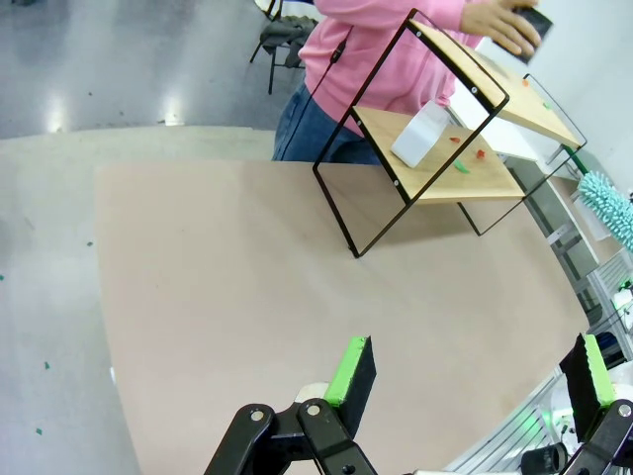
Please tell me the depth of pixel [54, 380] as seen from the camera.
89.6cm
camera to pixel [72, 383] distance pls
92.9cm
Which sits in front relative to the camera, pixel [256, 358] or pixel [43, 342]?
pixel [256, 358]
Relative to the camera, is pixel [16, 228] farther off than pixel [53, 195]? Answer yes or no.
no
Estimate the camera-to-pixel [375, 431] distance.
50.0cm
